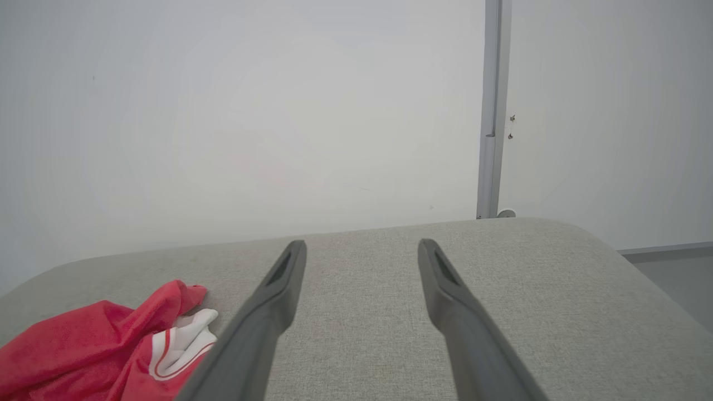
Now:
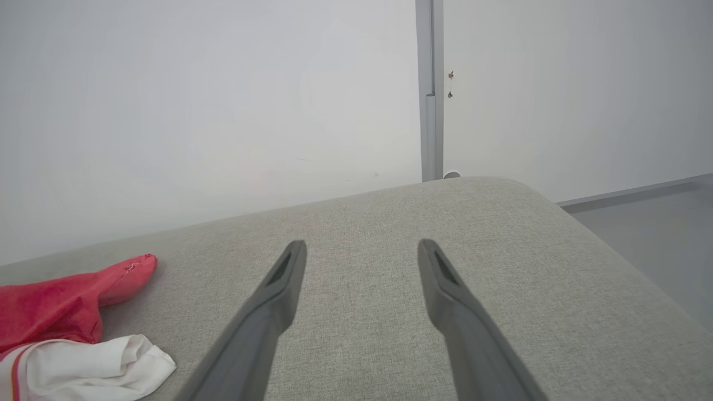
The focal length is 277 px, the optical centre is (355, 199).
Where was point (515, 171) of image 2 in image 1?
[575, 215]
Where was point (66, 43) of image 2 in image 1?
[181, 78]
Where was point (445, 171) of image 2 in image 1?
[500, 209]
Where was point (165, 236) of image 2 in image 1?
[242, 247]
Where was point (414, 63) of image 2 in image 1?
[477, 106]
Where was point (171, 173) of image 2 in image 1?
[248, 191]
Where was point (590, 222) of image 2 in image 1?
[658, 276]
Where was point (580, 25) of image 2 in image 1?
[649, 75]
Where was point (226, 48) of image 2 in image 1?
[309, 89]
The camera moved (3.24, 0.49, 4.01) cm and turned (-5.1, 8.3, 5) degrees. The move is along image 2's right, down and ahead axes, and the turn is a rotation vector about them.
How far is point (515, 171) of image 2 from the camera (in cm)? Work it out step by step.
Same point in image 1: (575, 215)
Lens distortion: small
Corrected for the turn = (575, 215) rotated by (5.1, -8.3, -5) degrees = (516, 174)
Parallax in y = 174 - 171 = 3 px, too small to triangulate
Estimated depth ≈ 70.3 cm
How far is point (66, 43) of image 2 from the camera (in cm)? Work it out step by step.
Same point in image 1: (181, 78)
Lens distortion: too large to triangulate
Estimated depth ≈ 42.8 cm
